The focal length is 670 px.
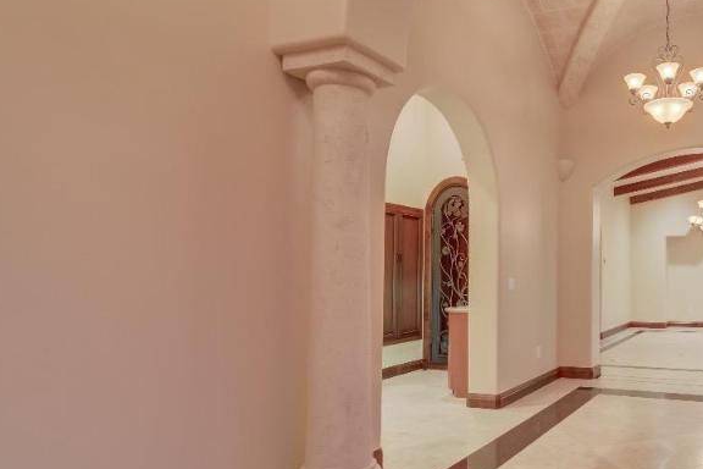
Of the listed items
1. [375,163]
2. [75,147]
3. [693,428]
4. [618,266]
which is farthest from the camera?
[618,266]

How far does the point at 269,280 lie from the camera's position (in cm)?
384

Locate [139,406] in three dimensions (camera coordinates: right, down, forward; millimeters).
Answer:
(-876, 720, 3223)

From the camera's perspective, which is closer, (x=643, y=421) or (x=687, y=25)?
(x=643, y=421)

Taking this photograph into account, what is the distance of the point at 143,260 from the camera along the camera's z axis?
3202 mm

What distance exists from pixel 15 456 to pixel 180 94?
1594mm

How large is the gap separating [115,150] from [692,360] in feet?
31.4

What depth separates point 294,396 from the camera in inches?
158

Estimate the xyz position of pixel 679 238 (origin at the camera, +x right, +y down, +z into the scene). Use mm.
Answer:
(8878, 140, 17043)

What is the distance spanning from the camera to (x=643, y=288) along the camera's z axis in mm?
16933

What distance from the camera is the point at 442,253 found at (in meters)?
9.39

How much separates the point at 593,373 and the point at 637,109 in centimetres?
329

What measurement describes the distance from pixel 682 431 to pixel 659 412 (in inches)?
30.4

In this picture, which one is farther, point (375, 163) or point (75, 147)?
point (375, 163)

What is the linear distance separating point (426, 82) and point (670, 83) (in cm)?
301

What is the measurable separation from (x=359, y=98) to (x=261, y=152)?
2.04ft

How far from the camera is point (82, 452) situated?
118 inches

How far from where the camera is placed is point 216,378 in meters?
3.57

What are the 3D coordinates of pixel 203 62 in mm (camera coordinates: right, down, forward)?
(-708, -863, 3440)

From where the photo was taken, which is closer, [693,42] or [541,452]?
[541,452]

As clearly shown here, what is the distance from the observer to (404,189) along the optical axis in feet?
30.7

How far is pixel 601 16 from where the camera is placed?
6847 mm

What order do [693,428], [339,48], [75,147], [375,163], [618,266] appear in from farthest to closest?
[618,266]
[693,428]
[375,163]
[339,48]
[75,147]
